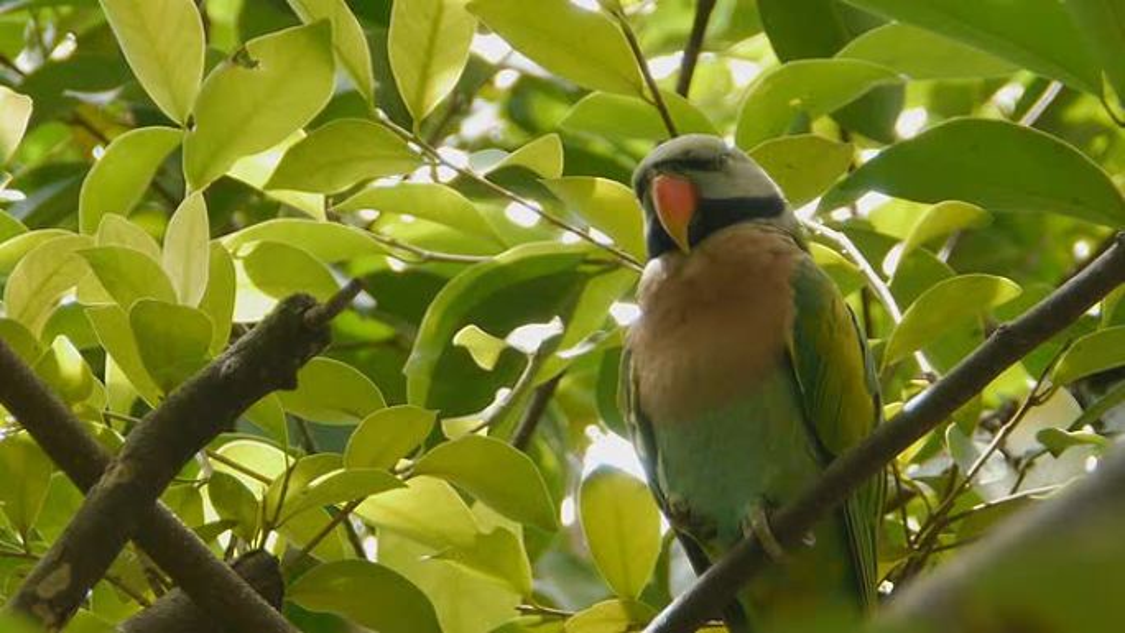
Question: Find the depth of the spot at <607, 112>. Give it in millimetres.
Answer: The spot at <607, 112> sits about 818 mm away.

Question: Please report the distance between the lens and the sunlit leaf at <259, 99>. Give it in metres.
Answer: That's 0.744 m.

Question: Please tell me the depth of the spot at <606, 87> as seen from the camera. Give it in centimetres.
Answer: That's 79.6 cm.

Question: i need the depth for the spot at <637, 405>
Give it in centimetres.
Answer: Approximately 86.9 cm.

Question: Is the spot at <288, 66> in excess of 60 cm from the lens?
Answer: yes

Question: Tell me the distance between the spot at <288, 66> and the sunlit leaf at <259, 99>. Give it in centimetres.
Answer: My estimate is 1.5 cm.

